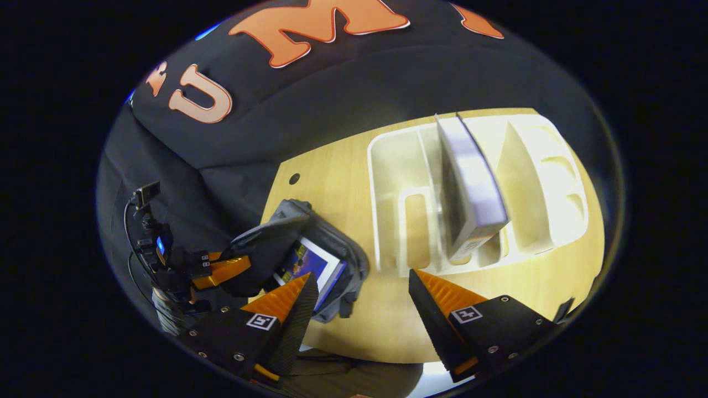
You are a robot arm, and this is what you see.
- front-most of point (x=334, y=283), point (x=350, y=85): point (x=334, y=283)
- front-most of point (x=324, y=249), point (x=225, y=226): point (x=324, y=249)
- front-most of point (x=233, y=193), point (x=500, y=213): point (x=500, y=213)
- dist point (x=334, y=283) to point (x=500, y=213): 12.8 inches
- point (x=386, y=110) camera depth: 18.9 inches
